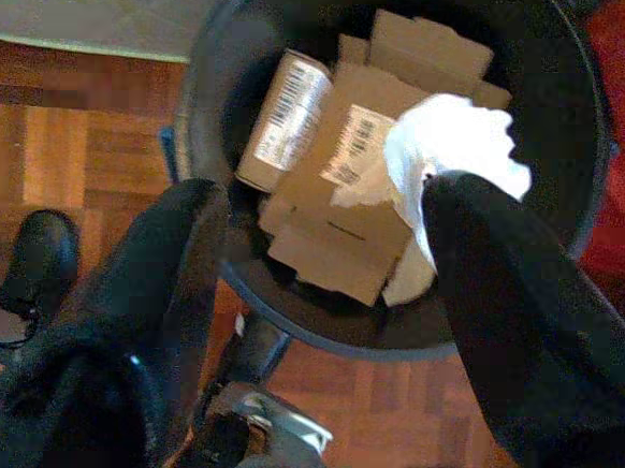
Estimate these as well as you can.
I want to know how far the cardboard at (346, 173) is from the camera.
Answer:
Seen from the camera, the cardboard at (346, 173) lies at a depth of 0.373 metres.
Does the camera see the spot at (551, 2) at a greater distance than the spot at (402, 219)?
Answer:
no
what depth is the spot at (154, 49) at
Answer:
The distance between the lens and the spot at (154, 49) is 0.543 metres.
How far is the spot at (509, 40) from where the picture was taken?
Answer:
From the viewpoint of this photo, the spot at (509, 40) is 0.329 metres away.
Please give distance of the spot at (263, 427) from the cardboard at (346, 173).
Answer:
A straight line from the spot at (263, 427) to the cardboard at (346, 173) would be 0.213 metres long.
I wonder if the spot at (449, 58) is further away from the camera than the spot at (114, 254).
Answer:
yes
